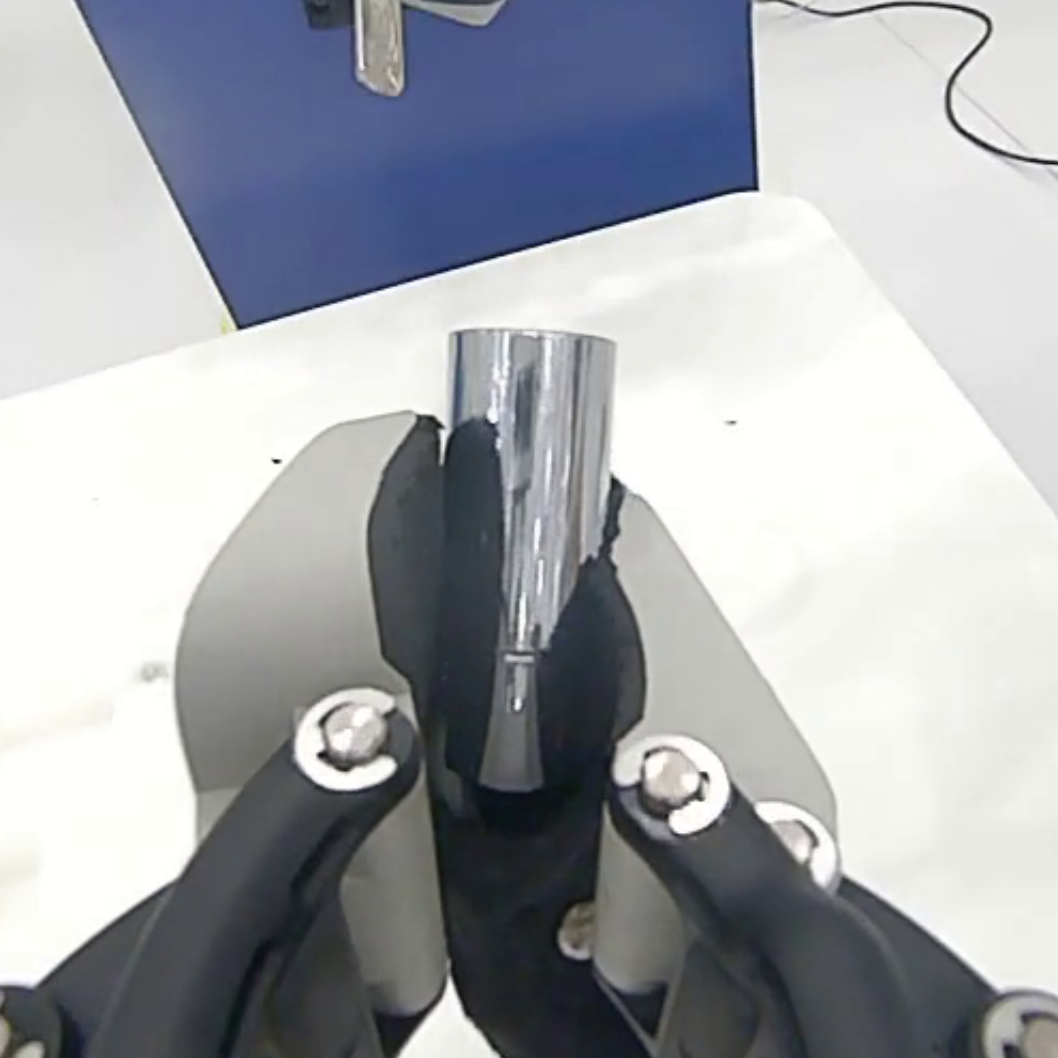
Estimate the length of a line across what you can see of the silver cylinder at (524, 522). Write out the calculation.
True size: about 5.2 cm
Endpoints: (511, 790), (534, 331)
Apparent size = sqrt((534 - 511)^2 + (790 - 331)^2) = 460 px
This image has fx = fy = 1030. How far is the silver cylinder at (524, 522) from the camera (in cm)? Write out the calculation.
Depth = focal length * true size / apparent size = 1030 * 5.2 / 460 = 11.6 cm
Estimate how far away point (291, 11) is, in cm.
61.3
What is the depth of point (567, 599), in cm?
11.6
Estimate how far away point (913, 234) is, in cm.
160.3
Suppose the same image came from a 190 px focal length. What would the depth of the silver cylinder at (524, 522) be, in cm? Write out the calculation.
Depth = focal length * true size / apparent size = 190 * 5.2 / 460 = 2.1 cm
